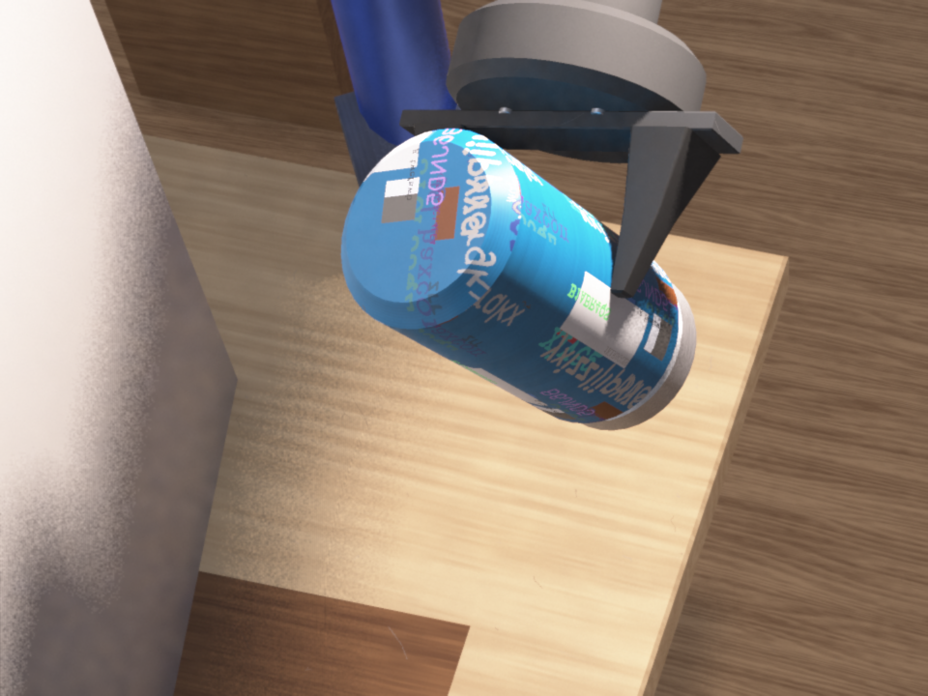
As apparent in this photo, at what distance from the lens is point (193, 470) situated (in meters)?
1.008

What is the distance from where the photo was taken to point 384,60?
948mm

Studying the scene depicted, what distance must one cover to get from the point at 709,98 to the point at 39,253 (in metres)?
1.693

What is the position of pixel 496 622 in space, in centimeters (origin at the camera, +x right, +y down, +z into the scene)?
(1.6, 13.2, 97.7)

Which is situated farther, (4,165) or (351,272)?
(4,165)

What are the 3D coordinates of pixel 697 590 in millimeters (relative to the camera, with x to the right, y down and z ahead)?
(234, 243, 2027)

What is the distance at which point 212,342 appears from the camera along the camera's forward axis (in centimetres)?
103.8

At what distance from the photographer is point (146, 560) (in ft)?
3.073

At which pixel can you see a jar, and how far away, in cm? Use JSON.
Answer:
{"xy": [512, 283], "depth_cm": 57.0}

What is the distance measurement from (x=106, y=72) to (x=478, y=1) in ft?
5.640

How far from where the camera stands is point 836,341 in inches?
85.87

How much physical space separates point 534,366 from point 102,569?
33.8 cm

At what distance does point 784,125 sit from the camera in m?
2.372

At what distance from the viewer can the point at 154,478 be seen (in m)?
0.947

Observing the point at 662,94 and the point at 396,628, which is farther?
the point at 396,628

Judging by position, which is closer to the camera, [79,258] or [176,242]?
[79,258]

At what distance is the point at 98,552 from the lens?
0.873 m

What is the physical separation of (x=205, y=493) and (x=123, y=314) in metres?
0.154
